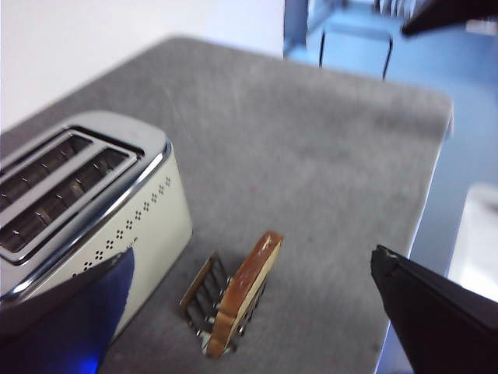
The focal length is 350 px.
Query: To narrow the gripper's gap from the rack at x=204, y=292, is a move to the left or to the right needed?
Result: left
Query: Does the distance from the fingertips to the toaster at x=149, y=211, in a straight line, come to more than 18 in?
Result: No
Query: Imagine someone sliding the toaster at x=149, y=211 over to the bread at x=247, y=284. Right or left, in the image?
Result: right
